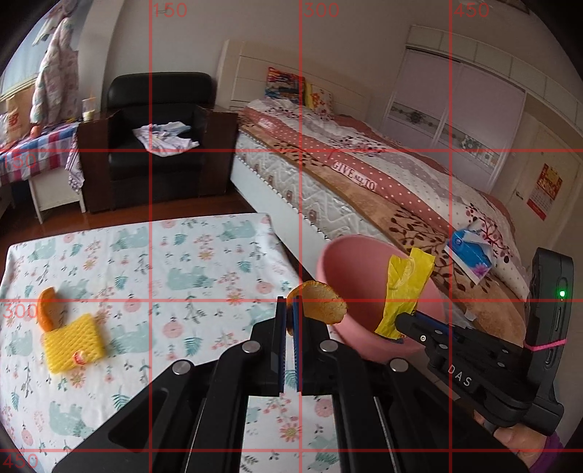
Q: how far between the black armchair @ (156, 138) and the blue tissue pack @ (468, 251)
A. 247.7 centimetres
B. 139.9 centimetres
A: B
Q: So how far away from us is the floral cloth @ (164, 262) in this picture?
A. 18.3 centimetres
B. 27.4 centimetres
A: B
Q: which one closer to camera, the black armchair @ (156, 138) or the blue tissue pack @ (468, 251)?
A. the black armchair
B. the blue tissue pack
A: B
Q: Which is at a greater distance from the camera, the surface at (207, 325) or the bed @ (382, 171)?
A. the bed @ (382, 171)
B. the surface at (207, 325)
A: A
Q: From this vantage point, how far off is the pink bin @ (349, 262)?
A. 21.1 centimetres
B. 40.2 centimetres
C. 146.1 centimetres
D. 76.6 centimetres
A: B
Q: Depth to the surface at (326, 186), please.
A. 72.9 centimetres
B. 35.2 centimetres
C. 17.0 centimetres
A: A
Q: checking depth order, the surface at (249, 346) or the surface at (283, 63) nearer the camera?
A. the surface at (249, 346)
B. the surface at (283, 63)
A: A
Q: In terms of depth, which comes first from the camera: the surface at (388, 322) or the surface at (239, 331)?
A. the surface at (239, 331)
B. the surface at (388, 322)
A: B
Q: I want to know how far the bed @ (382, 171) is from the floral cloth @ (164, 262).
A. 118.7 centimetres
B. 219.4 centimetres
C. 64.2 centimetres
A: C
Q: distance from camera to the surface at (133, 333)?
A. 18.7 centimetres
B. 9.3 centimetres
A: A
